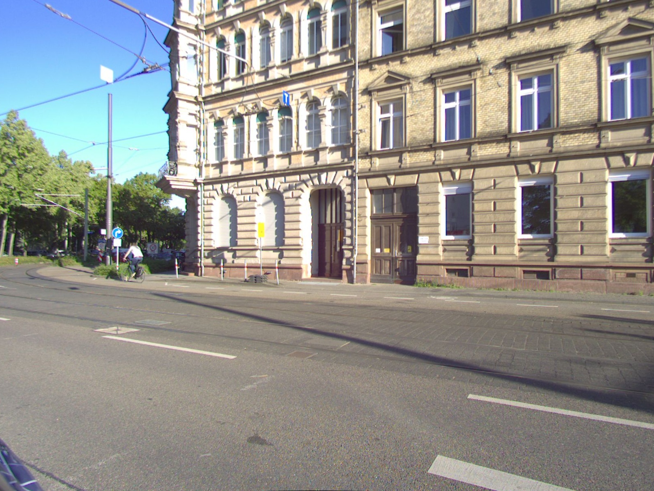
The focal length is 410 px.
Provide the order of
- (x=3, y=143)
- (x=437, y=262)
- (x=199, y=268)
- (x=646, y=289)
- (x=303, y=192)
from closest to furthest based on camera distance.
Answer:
(x=646, y=289), (x=437, y=262), (x=303, y=192), (x=199, y=268), (x=3, y=143)

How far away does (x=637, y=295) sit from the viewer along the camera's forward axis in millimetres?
12544

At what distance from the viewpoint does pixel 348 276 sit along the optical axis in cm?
1730

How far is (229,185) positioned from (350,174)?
6.75m

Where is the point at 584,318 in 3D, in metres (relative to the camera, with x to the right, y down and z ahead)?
(5.58, 1.55, 8.97)

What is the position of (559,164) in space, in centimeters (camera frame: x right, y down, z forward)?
(777, -264, 1380)

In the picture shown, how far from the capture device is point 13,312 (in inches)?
387

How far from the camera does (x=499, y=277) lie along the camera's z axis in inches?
577

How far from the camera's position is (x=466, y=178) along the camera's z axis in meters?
15.2

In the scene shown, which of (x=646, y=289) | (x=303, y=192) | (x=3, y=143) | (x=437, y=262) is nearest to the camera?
(x=646, y=289)

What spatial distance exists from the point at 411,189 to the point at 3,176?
52526 mm

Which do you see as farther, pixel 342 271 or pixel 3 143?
pixel 3 143

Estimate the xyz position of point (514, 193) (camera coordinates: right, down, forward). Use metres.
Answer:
(6.55, -1.76, 14.43)

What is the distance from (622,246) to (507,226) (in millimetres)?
3345

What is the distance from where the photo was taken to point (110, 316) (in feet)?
30.1

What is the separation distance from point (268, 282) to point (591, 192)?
12.7 metres

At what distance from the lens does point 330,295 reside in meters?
14.1

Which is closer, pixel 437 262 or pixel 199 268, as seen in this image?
pixel 437 262

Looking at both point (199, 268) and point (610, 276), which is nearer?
point (610, 276)

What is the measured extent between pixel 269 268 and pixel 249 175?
4.50 m

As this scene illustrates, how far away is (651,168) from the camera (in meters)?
12.9

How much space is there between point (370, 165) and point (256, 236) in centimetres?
653

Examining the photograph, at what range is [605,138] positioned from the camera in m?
13.2
